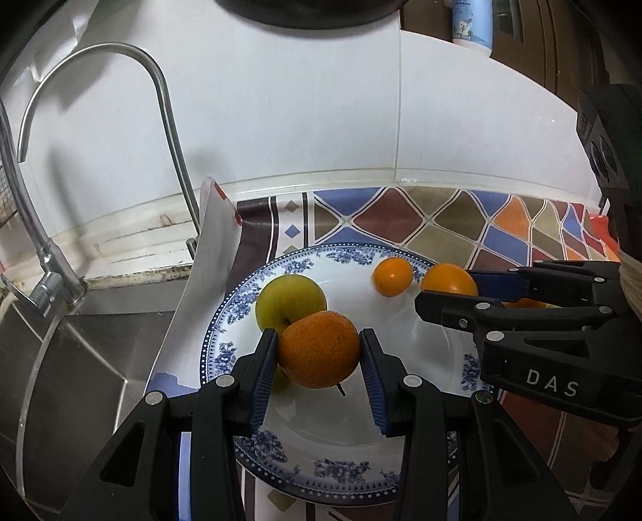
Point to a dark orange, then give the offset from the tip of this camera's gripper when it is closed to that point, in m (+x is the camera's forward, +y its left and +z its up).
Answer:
[319,349], offset (-0.029, -0.001, 0.002)

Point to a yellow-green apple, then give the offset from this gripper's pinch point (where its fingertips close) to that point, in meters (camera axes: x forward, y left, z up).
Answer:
[291,301], offset (0.019, 0.016, 0.017)

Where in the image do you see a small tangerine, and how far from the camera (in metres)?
(392,277), 0.191 metres

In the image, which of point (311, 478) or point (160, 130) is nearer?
point (311, 478)

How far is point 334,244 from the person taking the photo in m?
0.245

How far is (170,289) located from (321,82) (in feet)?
0.942

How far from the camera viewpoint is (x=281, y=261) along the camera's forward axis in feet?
0.760

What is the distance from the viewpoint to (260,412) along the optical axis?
73 mm

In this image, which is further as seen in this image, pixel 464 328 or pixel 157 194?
pixel 157 194

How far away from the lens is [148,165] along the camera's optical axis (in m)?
0.236

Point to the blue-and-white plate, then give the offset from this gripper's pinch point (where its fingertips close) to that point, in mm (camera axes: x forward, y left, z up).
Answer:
(341, 473), offset (-31, -13, -74)

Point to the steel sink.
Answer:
[80,361]

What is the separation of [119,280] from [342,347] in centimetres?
32.4

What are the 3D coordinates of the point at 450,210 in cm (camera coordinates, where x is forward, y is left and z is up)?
(28.5, -17.6, 8.2)

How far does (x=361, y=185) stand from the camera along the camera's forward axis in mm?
278

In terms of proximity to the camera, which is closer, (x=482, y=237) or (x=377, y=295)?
(x=377, y=295)

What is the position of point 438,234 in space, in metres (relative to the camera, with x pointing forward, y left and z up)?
(0.275, -0.149, 0.046)

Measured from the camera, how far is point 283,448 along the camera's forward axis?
11.3cm

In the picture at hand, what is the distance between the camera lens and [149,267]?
266 mm

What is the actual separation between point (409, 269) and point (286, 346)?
0.132m

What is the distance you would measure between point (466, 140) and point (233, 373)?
1.183ft

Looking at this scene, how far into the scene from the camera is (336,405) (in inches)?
5.45
